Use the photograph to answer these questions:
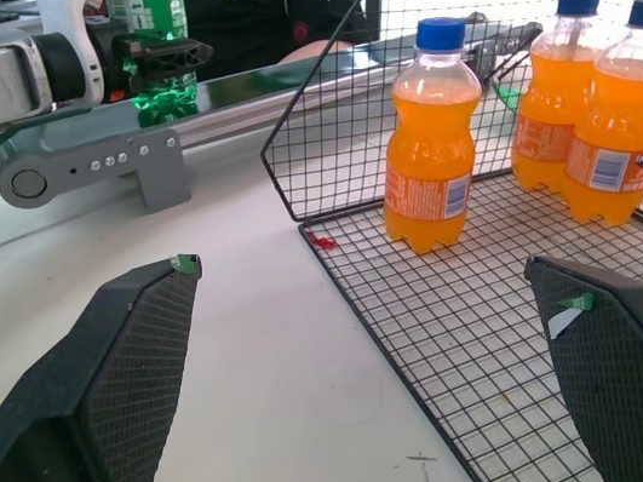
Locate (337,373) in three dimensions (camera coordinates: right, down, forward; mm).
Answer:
(9, 77, 277)

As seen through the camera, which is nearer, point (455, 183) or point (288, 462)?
point (288, 462)

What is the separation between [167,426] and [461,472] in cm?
19.0

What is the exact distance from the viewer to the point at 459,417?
25.1cm

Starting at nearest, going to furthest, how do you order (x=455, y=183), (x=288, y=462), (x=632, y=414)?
(x=632, y=414)
(x=288, y=462)
(x=455, y=183)

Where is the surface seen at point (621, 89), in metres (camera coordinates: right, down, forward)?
(0.206, -0.104, 0.326)

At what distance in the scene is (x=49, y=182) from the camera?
0.36 m

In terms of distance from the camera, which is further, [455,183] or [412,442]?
[455,183]

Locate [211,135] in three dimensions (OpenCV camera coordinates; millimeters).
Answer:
(-100, -96, 435)

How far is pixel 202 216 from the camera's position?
16.52 inches

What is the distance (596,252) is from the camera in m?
0.35

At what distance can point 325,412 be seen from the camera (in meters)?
0.26

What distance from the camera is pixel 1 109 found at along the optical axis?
1.092 feet

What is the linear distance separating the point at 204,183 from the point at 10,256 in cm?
17.4

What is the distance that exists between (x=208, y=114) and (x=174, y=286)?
0.37 meters

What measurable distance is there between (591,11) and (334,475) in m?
0.37

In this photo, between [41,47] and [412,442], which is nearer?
[412,442]

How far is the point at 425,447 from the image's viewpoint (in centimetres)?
23.8

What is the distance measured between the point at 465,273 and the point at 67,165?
0.31 metres

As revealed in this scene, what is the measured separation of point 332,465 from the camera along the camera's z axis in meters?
0.23

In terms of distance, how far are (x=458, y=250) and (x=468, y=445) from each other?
164mm

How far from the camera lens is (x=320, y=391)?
0.27m

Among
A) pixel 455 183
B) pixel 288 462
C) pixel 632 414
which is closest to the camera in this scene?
pixel 632 414
